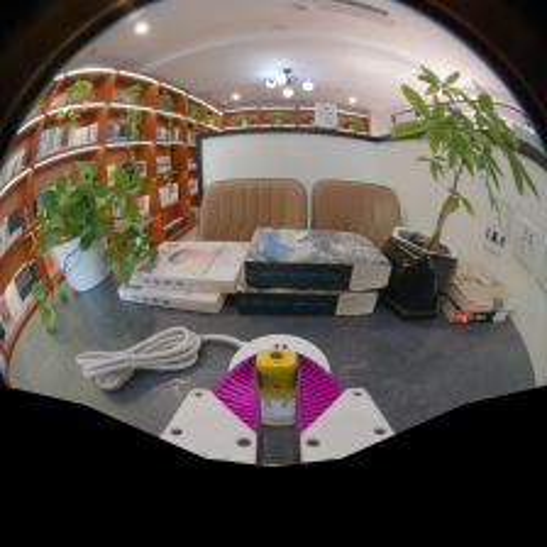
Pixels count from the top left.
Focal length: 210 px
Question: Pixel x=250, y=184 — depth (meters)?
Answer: 0.758 m

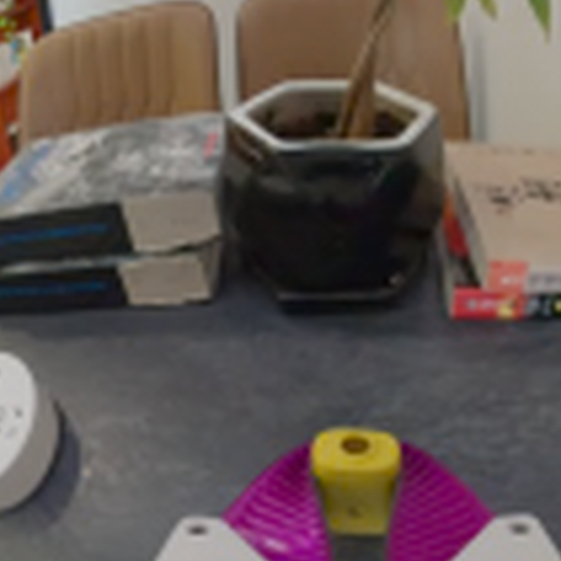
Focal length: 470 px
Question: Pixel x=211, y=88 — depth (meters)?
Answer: 0.729 m

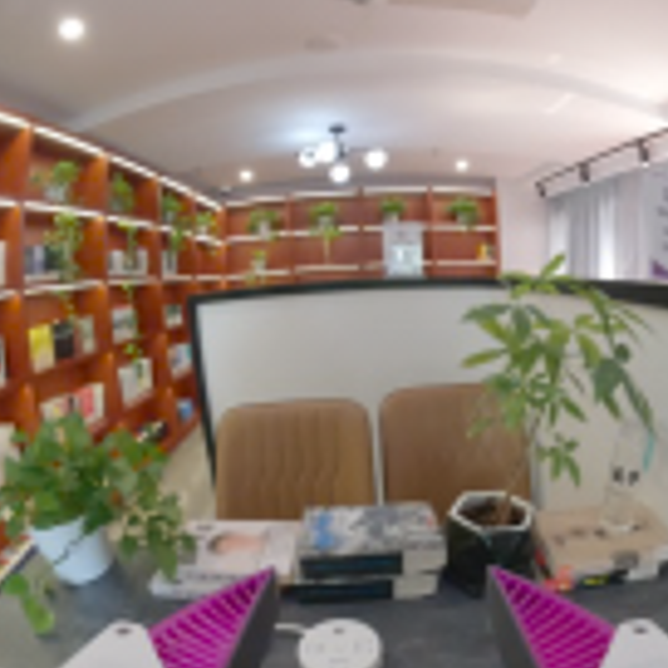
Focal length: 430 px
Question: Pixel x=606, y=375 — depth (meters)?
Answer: 0.389 m

